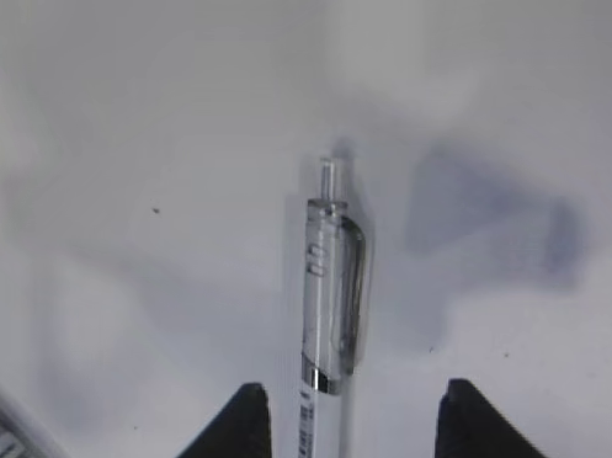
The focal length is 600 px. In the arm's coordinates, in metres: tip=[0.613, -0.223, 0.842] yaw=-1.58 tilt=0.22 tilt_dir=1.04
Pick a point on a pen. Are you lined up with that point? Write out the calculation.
Pen: pixel (334, 237)
Going straight down, the gripper lands at: (378, 308)
Gap right in the image ~ -0.011 m
Gap up in the image ~ 0.021 m
Image right, in the arm's axes = (cos(yaw), sin(yaw)) = (cos(-1.58), sin(-1.58)) = (-0.009, -1.000)
Image up, in the arm's axes = (-sin(yaw), cos(yaw)) = (1.000, -0.009)
Move = gap right * image right + gap up * image up = -0.011 * (-0.009, -1.000) + 0.021 * (1.000, -0.009) = (0.021, 0.011) m
Target = tip + move = (0.613, -0.223) + (0.021, 0.011) = (0.634, -0.212) m
Length of the move = sqrt(0.021**2 + 0.011**2) = 0.024 m
Lined up (within 0.02 m)? 0.024 >= 0.02, so no
